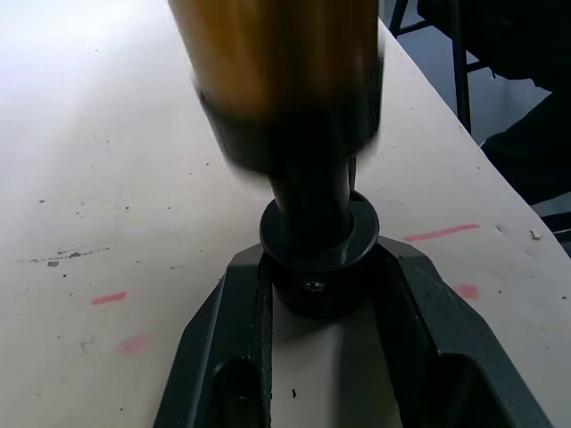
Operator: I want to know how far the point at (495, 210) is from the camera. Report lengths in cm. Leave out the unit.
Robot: 10.5
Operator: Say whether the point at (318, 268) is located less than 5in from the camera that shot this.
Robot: Yes
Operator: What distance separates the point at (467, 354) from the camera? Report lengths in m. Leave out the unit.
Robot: 0.057
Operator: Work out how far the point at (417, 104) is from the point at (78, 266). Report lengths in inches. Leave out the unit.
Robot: 5.5
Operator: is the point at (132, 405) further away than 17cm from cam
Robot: No
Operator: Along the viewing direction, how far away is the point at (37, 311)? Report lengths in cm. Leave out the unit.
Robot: 10.8
